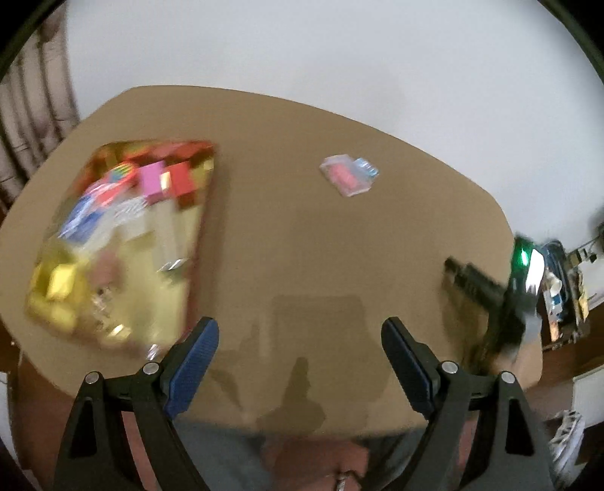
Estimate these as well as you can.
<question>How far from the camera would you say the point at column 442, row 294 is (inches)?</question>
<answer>10.9 inches</answer>
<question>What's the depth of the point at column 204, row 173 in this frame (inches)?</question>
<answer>10.7 inches</answer>
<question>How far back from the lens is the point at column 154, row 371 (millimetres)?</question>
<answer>65 millimetres</answer>
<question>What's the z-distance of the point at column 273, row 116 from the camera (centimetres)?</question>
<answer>38.9 centimetres</answer>
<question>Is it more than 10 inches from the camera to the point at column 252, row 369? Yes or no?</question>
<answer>no</answer>
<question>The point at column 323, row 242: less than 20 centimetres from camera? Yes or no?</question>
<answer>no</answer>
